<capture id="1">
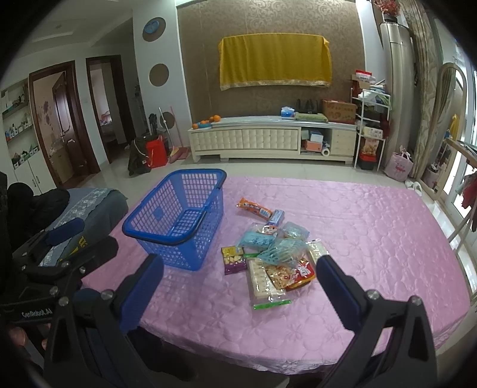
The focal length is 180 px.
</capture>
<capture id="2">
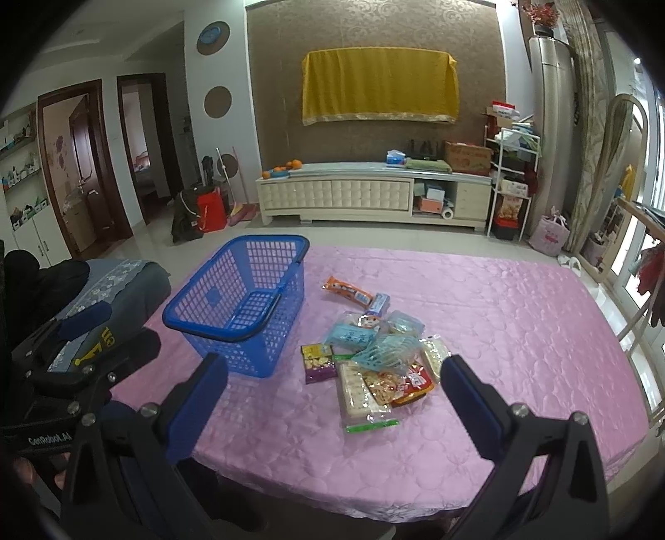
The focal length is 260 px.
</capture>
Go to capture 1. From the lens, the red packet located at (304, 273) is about 12.1 inches away.
